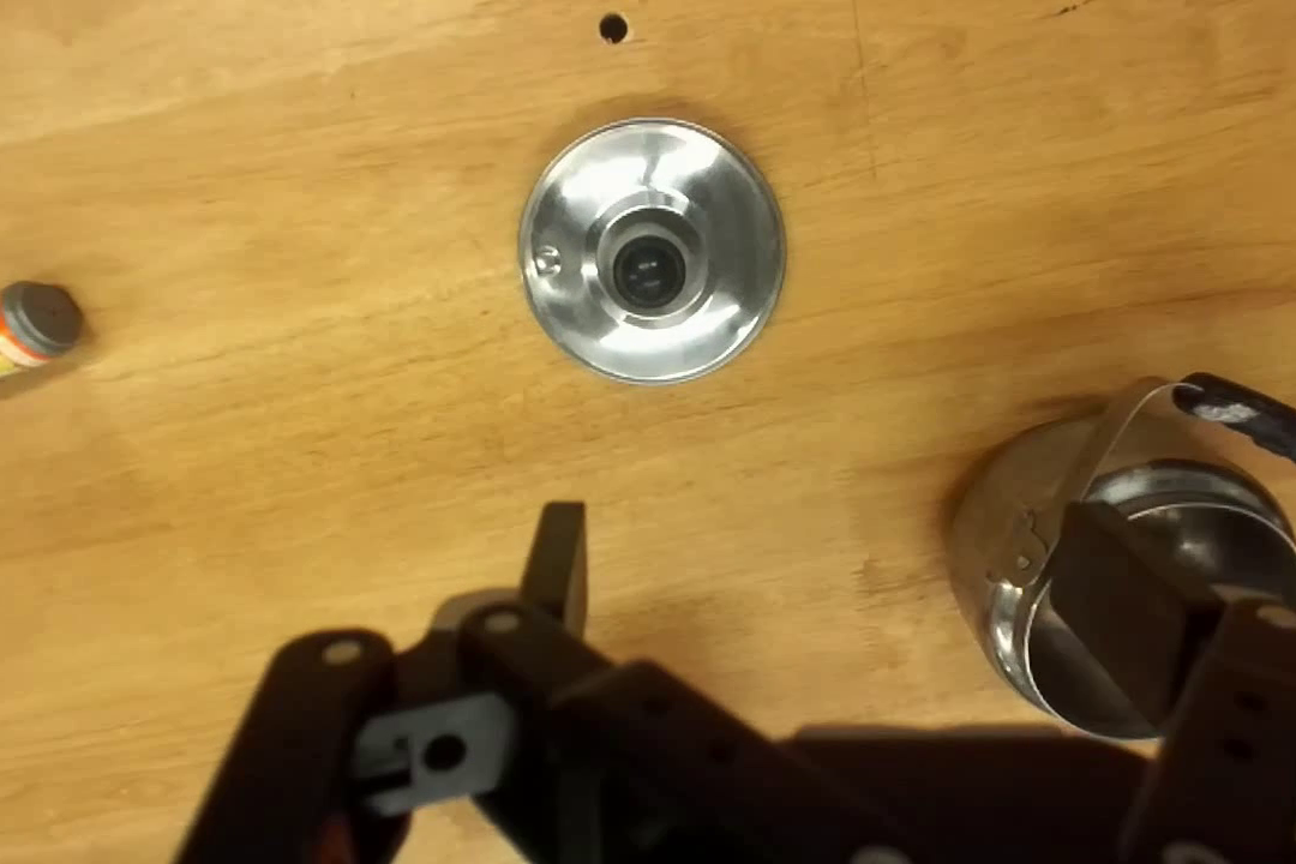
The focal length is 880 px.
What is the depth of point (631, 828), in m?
0.10
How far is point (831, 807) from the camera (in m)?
0.07
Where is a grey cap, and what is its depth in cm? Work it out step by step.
Location: (47, 319)
Endpoints: (15, 336), (68, 294)
Size in the image = √((68 − 15)² + (336 − 294)²) = 68 px
Actual size ≈ 2.5 cm
Depth = focal length × actual size ÷ size in the image = 880 × 2.5 ÷ 68 = 32.4 cm
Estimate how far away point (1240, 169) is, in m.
0.32
